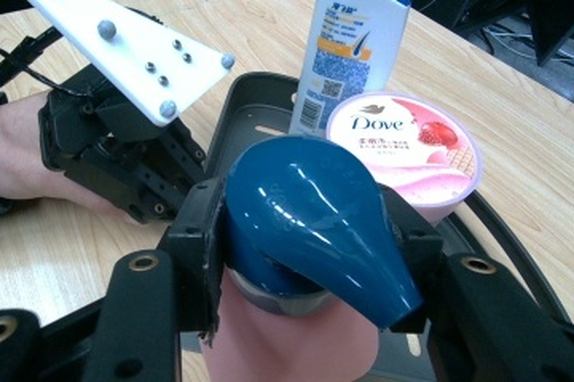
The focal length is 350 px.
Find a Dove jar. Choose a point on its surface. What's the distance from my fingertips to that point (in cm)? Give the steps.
Where the fingertips would meet: pixel (281, 210), depth ≈ 11.2 cm
Dove jar: pixel (415, 147), depth ≈ 21.2 cm
Forward = object depth - fingertip depth = 21.2 - 11.2 = 10.0 cm
Right of the fingertips ≈ 9.0 cm
Down from the fingertips ≈ -3.3 cm
Distance = √(forward² + right² + down²) = √(10.0² + 9.0² + (-3.3)²) = 13.9 cm
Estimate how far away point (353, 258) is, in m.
0.070
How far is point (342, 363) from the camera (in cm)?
10.0
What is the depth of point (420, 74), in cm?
38.2
